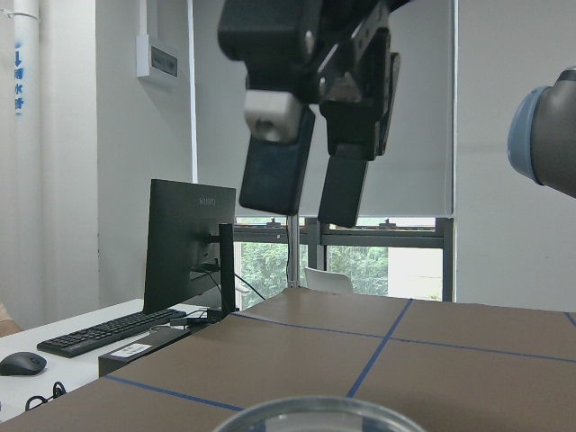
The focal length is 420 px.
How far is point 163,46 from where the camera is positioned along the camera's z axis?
2.548 metres

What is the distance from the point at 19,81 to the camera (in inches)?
83.94

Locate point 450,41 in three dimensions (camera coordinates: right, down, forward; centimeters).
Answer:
(91.6, -99.3, 235.2)

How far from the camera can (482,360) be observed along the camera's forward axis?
2.531ft

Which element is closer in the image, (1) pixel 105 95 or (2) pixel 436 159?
(1) pixel 105 95

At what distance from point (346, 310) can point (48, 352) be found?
2.577 feet

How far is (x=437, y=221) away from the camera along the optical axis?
2.554m

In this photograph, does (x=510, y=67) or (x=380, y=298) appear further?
(x=510, y=67)

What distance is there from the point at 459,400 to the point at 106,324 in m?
1.044

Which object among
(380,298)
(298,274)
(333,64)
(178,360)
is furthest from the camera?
(298,274)

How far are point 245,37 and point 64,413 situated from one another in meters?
0.631

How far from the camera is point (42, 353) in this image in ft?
3.550

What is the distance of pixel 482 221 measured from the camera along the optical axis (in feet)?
7.472

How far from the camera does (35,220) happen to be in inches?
87.19

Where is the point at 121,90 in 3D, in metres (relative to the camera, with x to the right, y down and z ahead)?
(-0.922, -0.704, 2.307)

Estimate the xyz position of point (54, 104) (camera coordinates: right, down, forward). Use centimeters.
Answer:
(-124.7, -60.4, 222.6)

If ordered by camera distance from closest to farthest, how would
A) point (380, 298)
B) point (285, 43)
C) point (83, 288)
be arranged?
1. point (285, 43)
2. point (380, 298)
3. point (83, 288)

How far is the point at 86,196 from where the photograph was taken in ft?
7.141

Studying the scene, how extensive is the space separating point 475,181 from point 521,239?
1.270 ft

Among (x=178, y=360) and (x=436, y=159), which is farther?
(x=436, y=159)

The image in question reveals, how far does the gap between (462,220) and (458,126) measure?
20.42 inches

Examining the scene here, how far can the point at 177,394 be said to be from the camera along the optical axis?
2.082 feet

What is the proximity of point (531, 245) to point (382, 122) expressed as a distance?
2.318m
